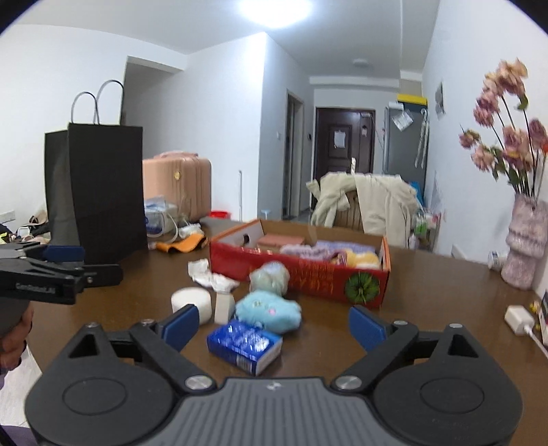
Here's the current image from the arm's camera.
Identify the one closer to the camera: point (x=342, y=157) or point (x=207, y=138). Point (x=207, y=138)
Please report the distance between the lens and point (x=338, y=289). Approx. 0.40 meters
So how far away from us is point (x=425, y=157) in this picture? Approx. 2.47 meters
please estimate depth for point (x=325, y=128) Approx. 4.43 meters
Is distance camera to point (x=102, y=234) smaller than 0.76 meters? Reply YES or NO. YES
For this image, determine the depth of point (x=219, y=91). Approx. 2.78 meters
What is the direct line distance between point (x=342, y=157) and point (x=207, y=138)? Approx. 2.60 meters
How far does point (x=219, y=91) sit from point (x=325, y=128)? Approx. 2.37 meters
